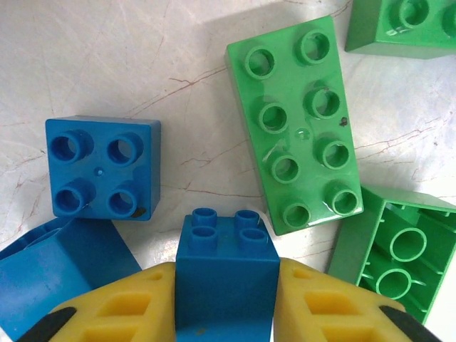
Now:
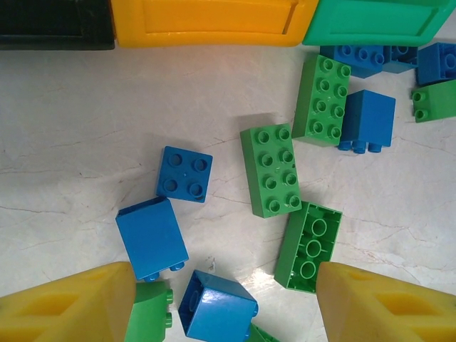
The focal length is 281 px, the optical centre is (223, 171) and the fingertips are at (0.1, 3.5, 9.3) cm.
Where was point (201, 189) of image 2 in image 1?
[135, 199]
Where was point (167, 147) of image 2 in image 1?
[51, 121]
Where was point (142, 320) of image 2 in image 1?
out of view
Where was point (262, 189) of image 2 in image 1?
[267, 182]
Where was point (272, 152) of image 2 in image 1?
[285, 97]
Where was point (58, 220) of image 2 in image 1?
out of view
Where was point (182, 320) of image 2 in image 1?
out of view
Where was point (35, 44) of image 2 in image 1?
out of view
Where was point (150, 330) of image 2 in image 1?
out of view
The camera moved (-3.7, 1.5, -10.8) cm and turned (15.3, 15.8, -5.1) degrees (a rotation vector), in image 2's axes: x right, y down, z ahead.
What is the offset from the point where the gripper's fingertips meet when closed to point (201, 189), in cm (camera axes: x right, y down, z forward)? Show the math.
Match in image 1: (135, 199)
Lens distortion: small
Without the rotation = (135, 199) rotated by (-15.3, -15.8, 5.1) degrees = (22, 276)
Shift in x = 22 - 201 = -179 px
Pixels from centre = 22 - 223 = -201 px
Depth = (focal length * move right - pixels from centre * move ahead) / shift = (281 * (-3.7) - (-201) * (-10.8)) / (-179) = (-1039.7 - 2170.8) / (-179) = -3210.5 / (-179) = 17.9 cm
Right of the camera = (x - centre x) * depth / focal length = (201 - 223) * 17.9 / 281 = -1.4 cm
Down from the camera = (y - centre y) * depth / focal length = (189 - 171) * 17.9 / 281 = 1.1 cm
Offset = (right, down, depth) - fingertips = (-1.4, 1.1, 17.9) - (0.1, 3.5, 9.3) = (-1.5, -2.4, 8.6) cm
Would closing now pinch that exact spot? no
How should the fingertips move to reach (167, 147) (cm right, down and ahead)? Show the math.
Match in image 1: (51, 121)
Lens distortion: small
Without the rotation = (51, 121) rotated by (-15.3, -15.8, 5.1) degrees = (-72, 172)
Shift in x = -72 - 167 = -239 px
Pixels from centre = -72 - 223 = -295 px
Depth = (focal length * move right - pixels from centre * move ahead) / shift = (281 * (-3.7) - (-295) * (-10.8)) / (-239) = (-1039.7 - 3186) / (-239) = -4225.7 / (-239) = 17.7 cm
Right of the camera = (x - centre x) * depth / focal length = (167 - 223) * 17.7 / 281 = -3.5 cm
Down from the camera = (y - centre y) * depth / focal length = (147 - 171) * 17.7 / 281 = -1.5 cm
Offset = (right, down, depth) - fingertips = (-3.5, -1.5, 17.7) - (0.1, 3.5, 9.3) = (-3.6, -5.0, 8.4) cm
Would closing now pinch that exact spot? no
